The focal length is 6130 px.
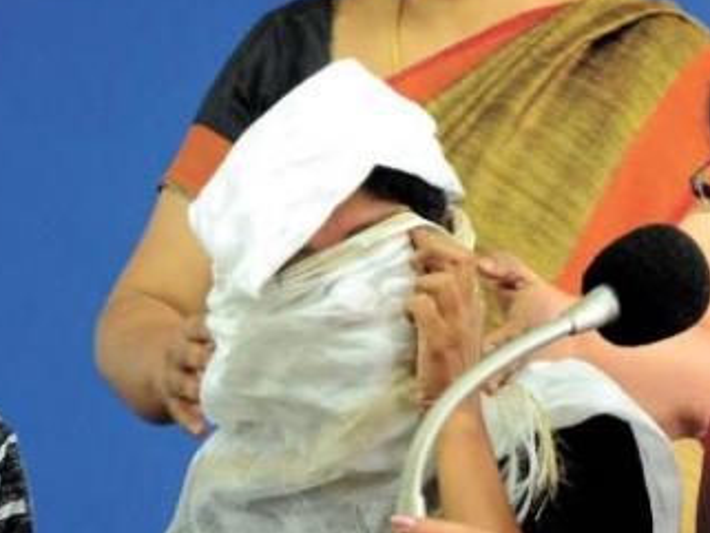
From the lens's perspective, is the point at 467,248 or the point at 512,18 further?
the point at 512,18

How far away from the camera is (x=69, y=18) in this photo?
6.43m

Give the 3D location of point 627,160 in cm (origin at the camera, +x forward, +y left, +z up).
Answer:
(595, -26, 10)

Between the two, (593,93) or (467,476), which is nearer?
(467,476)

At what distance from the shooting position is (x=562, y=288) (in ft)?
18.9

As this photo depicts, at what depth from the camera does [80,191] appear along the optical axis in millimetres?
6285

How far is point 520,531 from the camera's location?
16.1 feet

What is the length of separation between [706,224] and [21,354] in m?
0.78

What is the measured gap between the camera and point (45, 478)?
6.07m

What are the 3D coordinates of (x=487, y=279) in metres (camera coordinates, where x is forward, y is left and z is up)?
(5.71, -0.12, -0.01)

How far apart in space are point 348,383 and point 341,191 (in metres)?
0.16

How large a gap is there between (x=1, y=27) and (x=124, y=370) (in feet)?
1.80

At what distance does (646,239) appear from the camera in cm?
468

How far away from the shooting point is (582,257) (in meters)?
5.84

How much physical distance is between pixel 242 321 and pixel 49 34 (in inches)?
54.3

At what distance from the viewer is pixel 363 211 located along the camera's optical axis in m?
5.13

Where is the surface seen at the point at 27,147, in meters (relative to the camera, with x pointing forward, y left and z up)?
(6.35, 0.34, 0.12)

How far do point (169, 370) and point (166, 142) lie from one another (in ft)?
1.30

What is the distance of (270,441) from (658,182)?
834mm

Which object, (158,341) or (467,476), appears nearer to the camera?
(467,476)

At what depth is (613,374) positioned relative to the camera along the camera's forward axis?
18.7 feet
